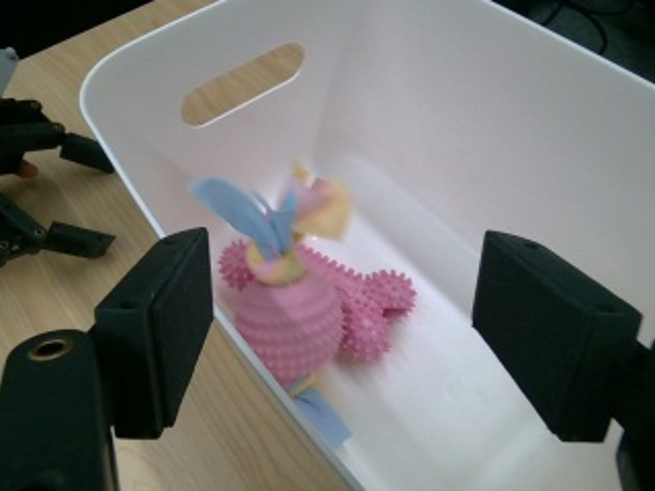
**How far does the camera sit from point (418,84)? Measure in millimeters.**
266 millimeters

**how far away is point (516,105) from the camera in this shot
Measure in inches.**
8.9 inches

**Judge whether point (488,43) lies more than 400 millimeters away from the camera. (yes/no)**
No

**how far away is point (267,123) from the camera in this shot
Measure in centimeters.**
28.5 centimeters

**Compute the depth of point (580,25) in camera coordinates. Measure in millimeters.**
1512 millimeters

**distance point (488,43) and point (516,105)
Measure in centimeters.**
3.3 centimeters

